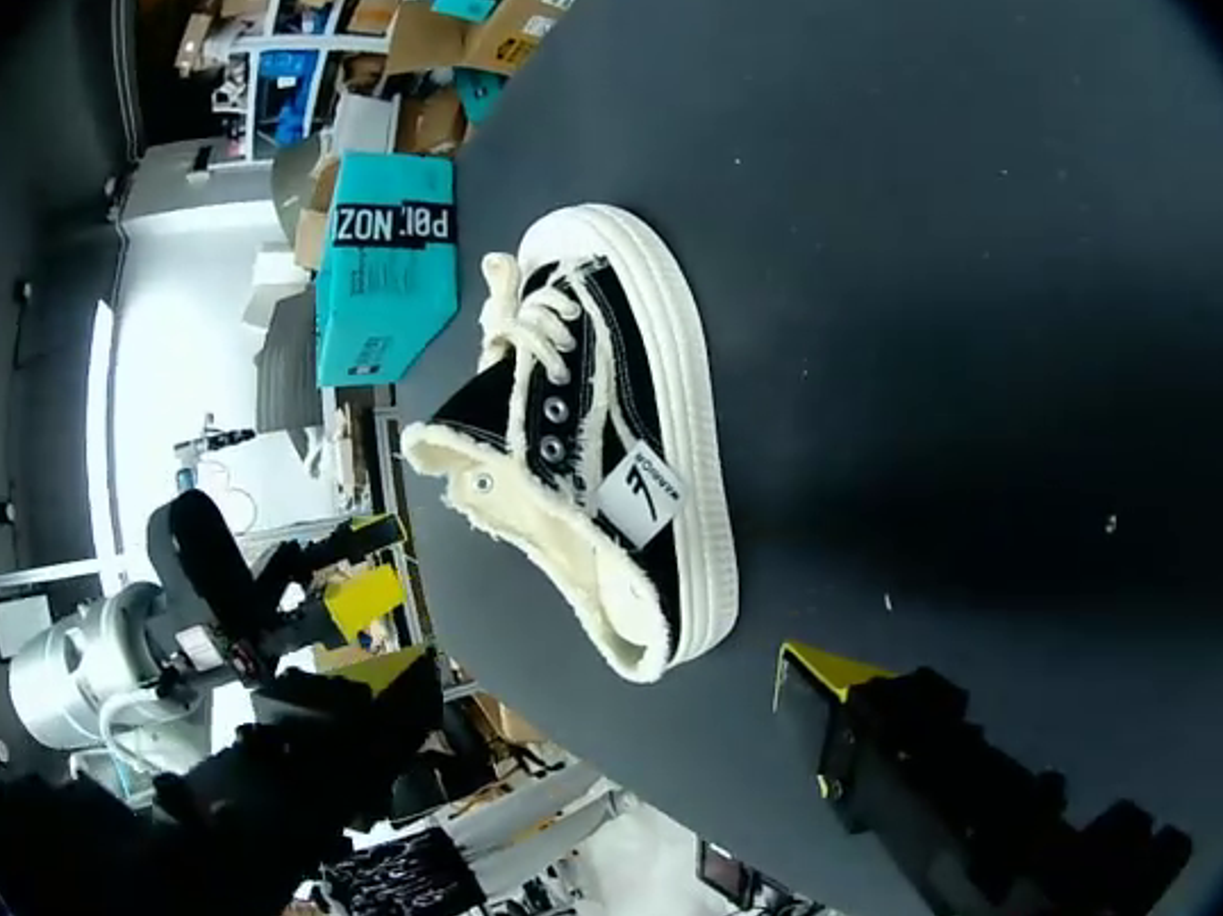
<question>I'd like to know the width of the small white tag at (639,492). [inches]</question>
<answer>Roughly 1.5 in</answer>
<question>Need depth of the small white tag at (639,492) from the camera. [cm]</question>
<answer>Roughly 20.9 cm</answer>
